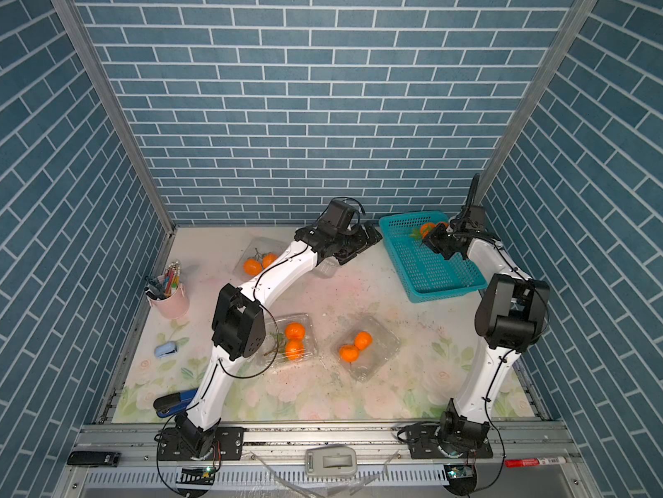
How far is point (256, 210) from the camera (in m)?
1.220
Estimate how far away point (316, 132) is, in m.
0.962
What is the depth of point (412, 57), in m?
0.803
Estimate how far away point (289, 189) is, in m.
1.128
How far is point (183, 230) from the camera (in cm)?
124.1
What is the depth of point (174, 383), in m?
0.849
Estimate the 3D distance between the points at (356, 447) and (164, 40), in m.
1.132
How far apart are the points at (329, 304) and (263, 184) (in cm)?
49.2
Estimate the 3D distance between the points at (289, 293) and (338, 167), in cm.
46.9
